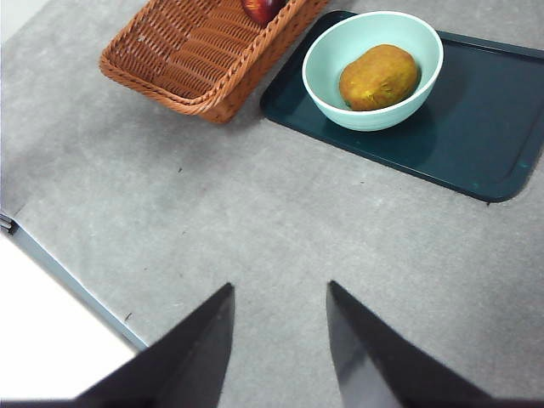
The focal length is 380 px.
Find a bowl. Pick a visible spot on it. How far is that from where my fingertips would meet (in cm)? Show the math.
Where the fingertips would meet: pixel (281, 294), depth ≈ 12.3 cm
Bowl: pixel (363, 31), depth ≈ 37.7 cm
Forward = object depth - fingertip depth = 37.7 - 12.3 = 25.4 cm
Right of the fingertips ≈ 8.2 cm
Down from the fingertips ≈ -19.7 cm
Total distance = sqrt(forward^2 + right^2 + down^2) = sqrt(25.4^2 + 8.2^2 + (-19.7)^2) = 33.2 cm
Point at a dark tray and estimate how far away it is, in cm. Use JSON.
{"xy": [473, 139], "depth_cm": 34.0}
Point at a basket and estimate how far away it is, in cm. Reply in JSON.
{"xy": [195, 55], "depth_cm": 49.0}
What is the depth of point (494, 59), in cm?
37.1
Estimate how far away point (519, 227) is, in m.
0.30
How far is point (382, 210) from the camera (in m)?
0.34
